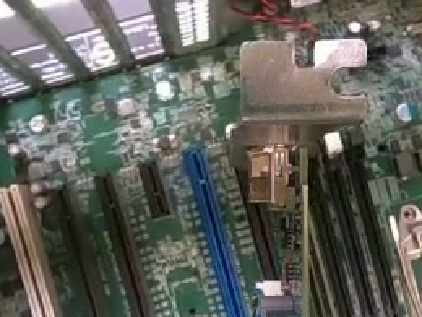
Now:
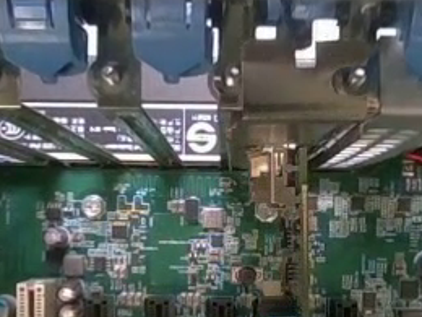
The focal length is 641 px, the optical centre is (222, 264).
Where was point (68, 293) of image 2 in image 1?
[37, 187]
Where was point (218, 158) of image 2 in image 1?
[118, 63]
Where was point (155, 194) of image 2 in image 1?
[80, 103]
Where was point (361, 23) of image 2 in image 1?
out of view
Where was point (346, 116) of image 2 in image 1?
out of view
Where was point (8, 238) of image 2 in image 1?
out of view
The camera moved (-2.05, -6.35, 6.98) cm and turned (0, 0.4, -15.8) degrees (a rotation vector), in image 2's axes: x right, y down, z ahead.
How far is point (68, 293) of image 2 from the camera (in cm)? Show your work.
Same point in image 1: (37, 187)
Lens distortion: small
Without the rotation = (37, 187) rotated by (0, -0.4, 15.8) degrees = (60, 139)
Shift in y = 139 - 293 = -154 px
Pixels from centre = 139 - 264 = -125 px
Depth = (focal length · move down - pixels from centre · move ahead) / shift = (641 · (-6.35) - (-125) · 6.98) / (-154) = (-4070.35 - (-872.5)) / (-154) = -3197.85 / (-154) = 20.8 cm
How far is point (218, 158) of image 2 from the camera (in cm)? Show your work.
Same point in image 1: (118, 63)
Lens distortion: small
Without the rotation = (118, 63) rotated by (0, -0.4, 15.8) degrees = (172, 41)
Shift in y = 41 - 158 = -117 px
Pixels from centre = 41 - 264 = -223 px
Depth = (focal length · move down - pixels from centre · move ahead) / shift = (641 · (-6.35) - (-223) · 6.98) / (-117) = (-4070.35 - (-1556.54)) / (-117) = -2513.81 / (-117) = 21.5 cm
